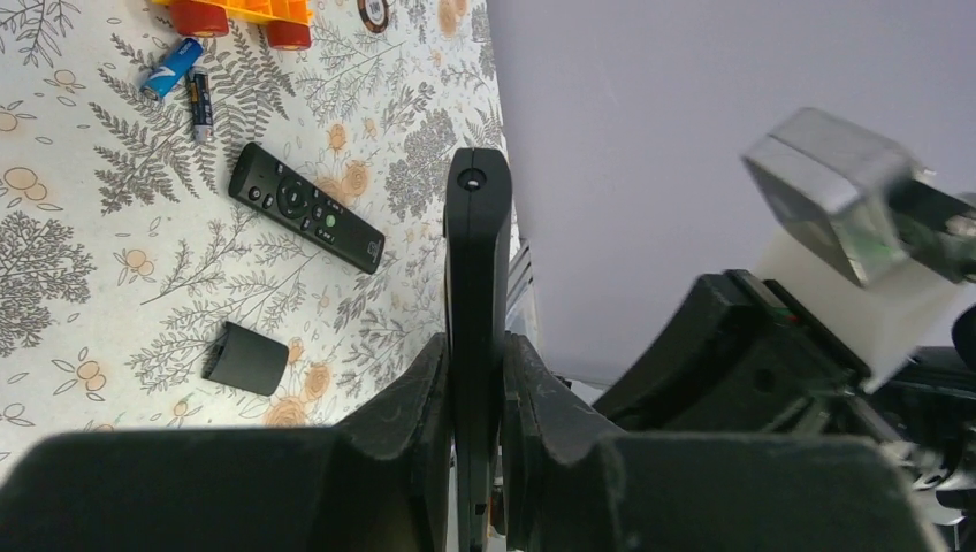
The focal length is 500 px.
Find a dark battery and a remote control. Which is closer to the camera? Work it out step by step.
Dark battery: at (198, 79), depth ≈ 28.1 cm
Remote control: at (269, 186), depth ≈ 32.6 cm
Comparison: 28.1 < 32.6
Closer: dark battery
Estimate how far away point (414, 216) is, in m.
0.513
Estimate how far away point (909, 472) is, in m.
0.171
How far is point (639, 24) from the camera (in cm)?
59.5
